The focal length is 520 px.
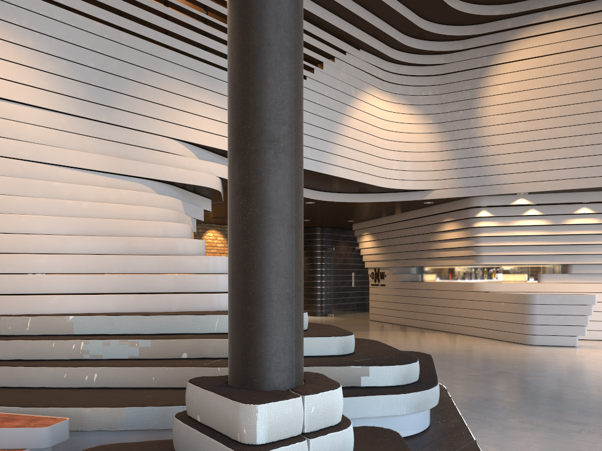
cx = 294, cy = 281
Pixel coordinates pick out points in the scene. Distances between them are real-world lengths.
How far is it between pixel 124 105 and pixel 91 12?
3.16ft

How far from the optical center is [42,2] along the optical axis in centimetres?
504

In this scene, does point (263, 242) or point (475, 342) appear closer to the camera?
point (263, 242)

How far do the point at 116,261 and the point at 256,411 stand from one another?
313 cm

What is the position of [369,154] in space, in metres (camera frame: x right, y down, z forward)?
(1.34, -2.28, 9.30)

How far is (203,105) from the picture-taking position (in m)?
6.51

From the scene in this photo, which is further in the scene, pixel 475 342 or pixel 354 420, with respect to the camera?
pixel 475 342

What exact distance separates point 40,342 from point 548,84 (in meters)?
8.91

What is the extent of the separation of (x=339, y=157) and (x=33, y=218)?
522cm

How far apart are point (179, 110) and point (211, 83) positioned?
674 mm

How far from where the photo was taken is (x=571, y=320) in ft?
29.3

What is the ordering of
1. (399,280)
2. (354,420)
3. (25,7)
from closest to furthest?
(354,420), (25,7), (399,280)

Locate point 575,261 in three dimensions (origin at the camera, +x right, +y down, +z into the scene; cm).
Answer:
(527, -39, 975)

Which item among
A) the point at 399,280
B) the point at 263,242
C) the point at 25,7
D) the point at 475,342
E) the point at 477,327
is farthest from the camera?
the point at 399,280

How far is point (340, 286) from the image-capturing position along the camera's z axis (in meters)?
15.4

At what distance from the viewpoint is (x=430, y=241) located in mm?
11648

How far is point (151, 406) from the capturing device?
348 cm

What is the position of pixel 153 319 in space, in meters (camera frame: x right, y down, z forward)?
(-1.20, 0.33, 4.42)

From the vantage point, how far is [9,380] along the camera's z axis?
3984 millimetres

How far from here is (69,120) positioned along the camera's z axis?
17.3 ft

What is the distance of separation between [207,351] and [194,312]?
1.79 ft

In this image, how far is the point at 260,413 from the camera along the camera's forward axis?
2149 millimetres

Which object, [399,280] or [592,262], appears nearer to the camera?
[592,262]
